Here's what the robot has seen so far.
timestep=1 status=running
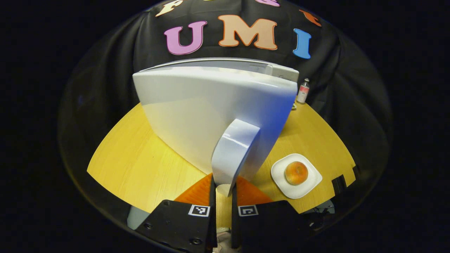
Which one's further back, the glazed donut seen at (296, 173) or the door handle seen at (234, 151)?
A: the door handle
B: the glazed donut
B
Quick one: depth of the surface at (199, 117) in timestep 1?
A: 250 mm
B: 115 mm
B
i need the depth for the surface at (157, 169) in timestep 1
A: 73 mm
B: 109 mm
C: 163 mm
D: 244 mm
D
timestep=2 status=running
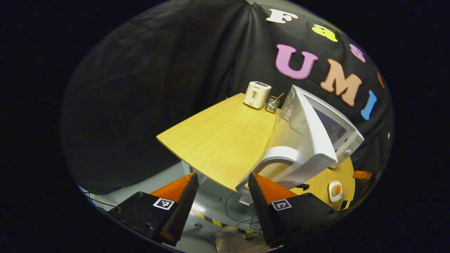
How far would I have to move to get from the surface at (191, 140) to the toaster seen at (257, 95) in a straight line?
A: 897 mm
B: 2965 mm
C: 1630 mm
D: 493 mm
D
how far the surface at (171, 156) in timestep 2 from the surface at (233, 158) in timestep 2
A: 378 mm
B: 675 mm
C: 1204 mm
B
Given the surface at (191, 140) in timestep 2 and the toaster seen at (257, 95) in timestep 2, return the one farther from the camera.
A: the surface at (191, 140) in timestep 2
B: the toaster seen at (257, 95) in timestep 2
B
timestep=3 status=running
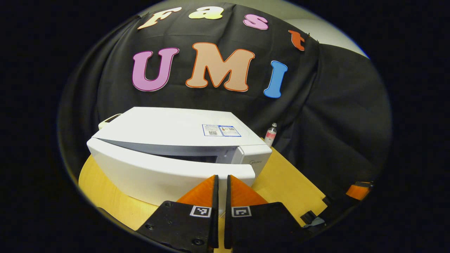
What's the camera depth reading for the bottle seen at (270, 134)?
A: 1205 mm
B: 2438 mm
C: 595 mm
C
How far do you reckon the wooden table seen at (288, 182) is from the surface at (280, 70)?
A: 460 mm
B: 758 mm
B
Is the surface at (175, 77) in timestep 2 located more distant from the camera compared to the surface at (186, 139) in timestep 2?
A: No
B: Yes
B
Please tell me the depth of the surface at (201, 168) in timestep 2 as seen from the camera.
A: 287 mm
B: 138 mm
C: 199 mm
A
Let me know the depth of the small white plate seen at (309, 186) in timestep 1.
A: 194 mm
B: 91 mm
A
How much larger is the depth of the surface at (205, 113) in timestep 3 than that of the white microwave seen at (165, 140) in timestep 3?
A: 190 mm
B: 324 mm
A
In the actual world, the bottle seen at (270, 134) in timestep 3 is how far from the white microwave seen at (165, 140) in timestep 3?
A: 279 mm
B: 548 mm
B
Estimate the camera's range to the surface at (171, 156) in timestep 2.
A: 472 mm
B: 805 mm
B
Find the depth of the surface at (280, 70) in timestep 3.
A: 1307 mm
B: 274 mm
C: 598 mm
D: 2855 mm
C
